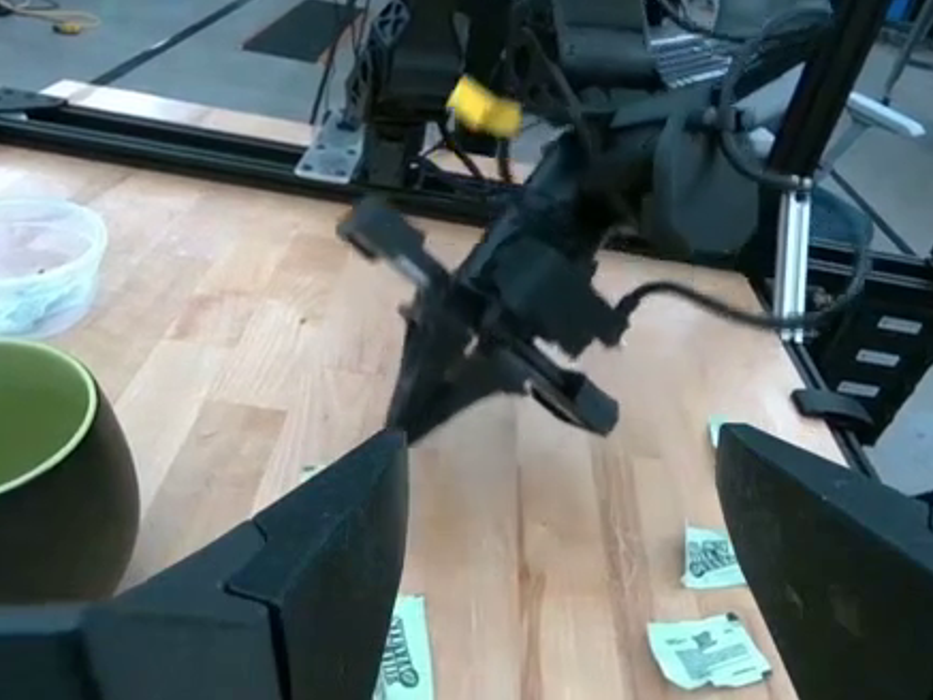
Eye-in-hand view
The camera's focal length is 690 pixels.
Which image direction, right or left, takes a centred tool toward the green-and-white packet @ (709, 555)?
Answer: Right
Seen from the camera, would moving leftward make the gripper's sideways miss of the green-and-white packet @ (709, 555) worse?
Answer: Yes
